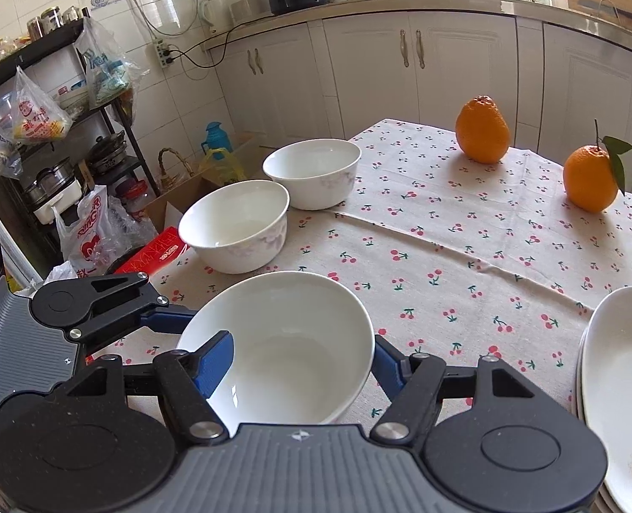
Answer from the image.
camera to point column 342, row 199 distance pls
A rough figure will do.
35 centimeters

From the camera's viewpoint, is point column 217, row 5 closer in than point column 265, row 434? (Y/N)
N

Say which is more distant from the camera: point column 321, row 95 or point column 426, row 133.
Point column 321, row 95

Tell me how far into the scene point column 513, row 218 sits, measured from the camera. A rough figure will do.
30 centimeters

